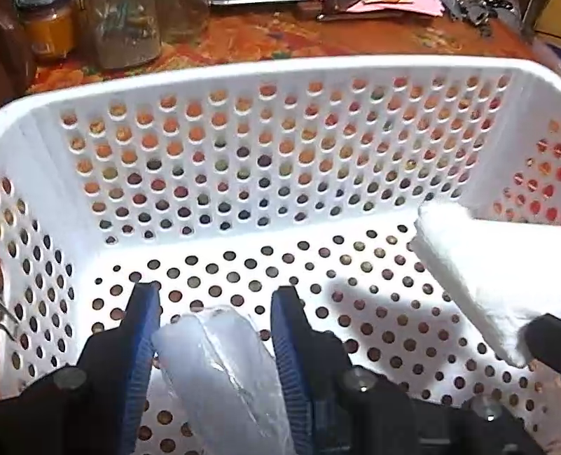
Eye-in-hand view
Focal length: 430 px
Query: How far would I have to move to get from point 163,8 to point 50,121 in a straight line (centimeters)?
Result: I'd say 24.4 cm.
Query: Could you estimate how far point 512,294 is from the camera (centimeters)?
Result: The depth is 14.5 cm.
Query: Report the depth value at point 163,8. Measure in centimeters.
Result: It's roughly 35.4 cm from the lens.
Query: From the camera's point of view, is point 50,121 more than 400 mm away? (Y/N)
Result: N
